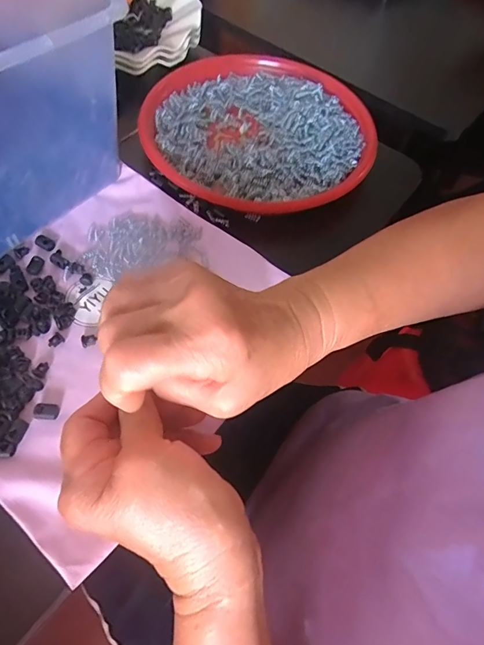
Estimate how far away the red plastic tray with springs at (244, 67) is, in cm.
42.4
